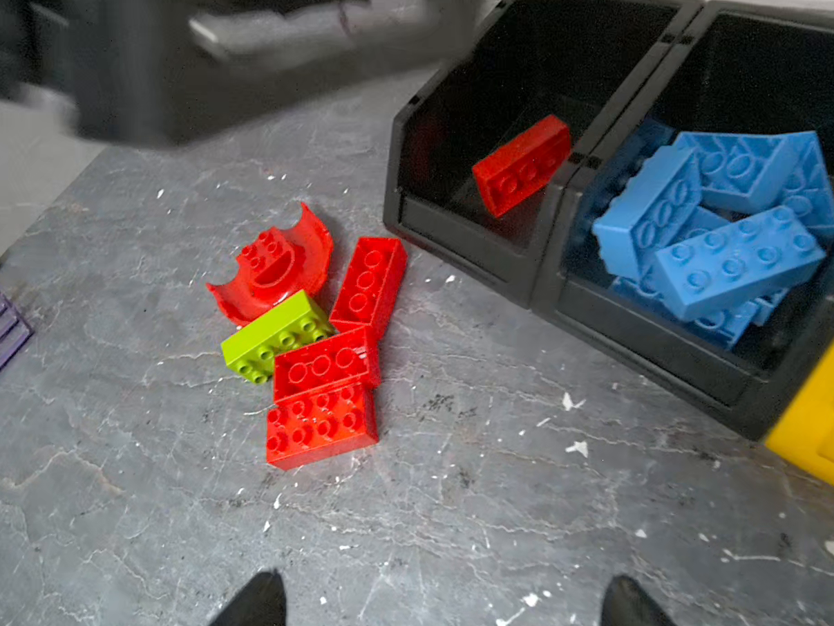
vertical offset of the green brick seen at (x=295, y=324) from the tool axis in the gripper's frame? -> down by 45mm
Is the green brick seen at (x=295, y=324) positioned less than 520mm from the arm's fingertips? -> yes
